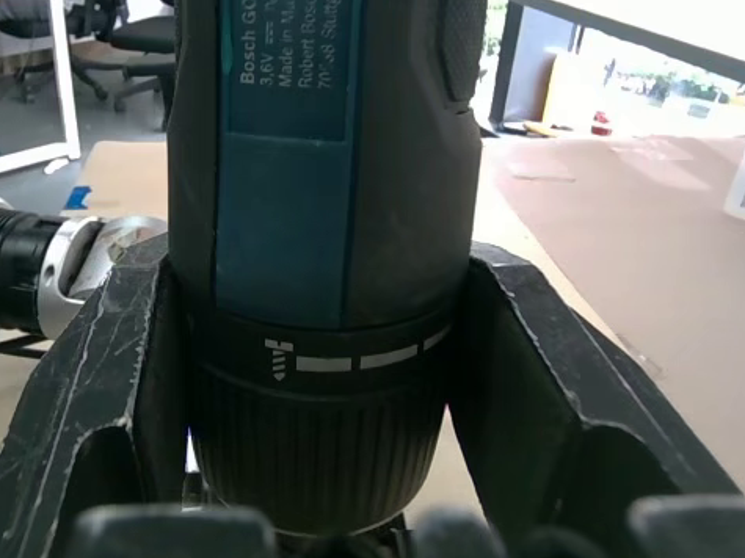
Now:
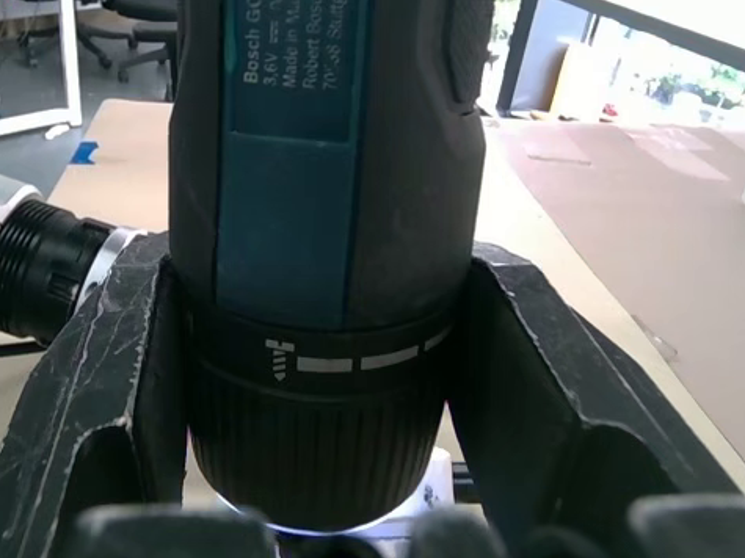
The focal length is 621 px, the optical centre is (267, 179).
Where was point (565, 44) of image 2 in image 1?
[553, 54]
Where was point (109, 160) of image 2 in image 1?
[101, 204]
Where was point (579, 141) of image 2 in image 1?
[564, 158]
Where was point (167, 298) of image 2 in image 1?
on the gripper
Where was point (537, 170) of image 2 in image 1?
[522, 190]
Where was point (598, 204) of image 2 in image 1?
[583, 222]
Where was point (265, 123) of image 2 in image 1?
moved
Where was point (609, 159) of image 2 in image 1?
[593, 174]
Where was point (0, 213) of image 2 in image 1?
moved
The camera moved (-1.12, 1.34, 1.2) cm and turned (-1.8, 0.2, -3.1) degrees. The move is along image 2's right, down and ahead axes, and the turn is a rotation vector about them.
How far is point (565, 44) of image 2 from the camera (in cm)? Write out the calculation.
In image 1: (553, 54)
Lens distortion: small
Without the rotation = (553, 54) rotated by (1.8, -0.2, 3.1) degrees = (559, 50)
Shift in x = 559 - 565 = -6 px, too small to triangulate
Estimated depth ~ 156.8 cm
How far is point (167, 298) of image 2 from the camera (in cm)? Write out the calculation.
In image 1: it moves with the camera, so can't triangulate
Estimated depth ~ 7.3 cm
